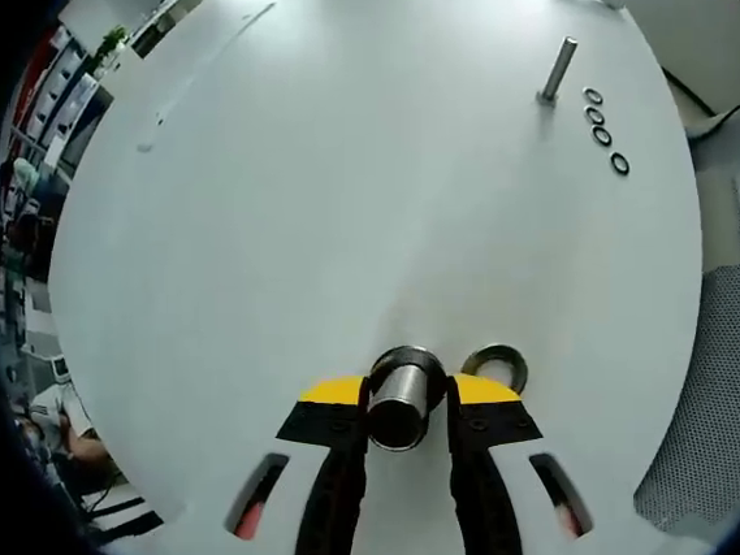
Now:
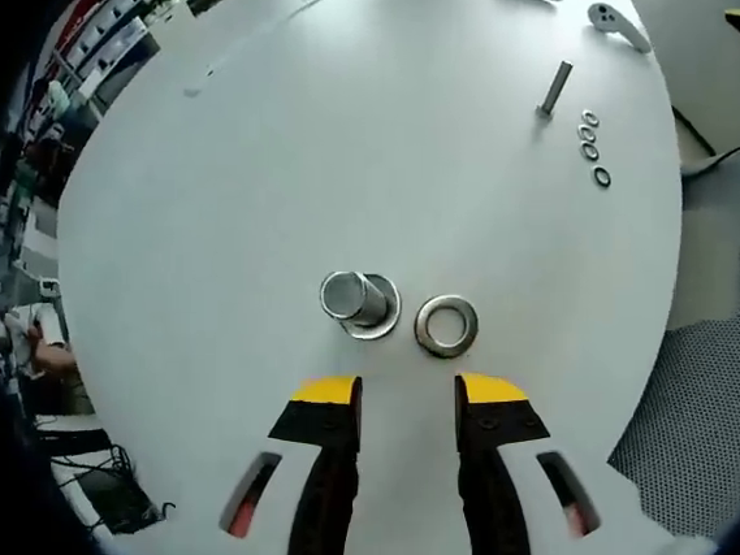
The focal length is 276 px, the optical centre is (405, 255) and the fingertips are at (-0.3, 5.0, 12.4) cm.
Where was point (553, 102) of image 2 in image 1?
[555, 86]
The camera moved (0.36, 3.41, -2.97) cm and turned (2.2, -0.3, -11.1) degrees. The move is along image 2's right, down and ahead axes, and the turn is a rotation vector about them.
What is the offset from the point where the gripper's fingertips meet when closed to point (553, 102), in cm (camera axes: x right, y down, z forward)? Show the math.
Match in image 1: (555, 86)
Lens distortion: too large to triangulate
Depth by eye ≈ 17.5 cm
Right of the camera ≈ 12.0 cm
Down from the camera ≈ -12.5 cm
Offset = (right, down, depth) - fingertips = (12.0, -12.5, 17.5) - (-0.3, 5.0, 12.4) = (12.3, -17.5, 5.1) cm
Would the fingertips close on that exact spot? no
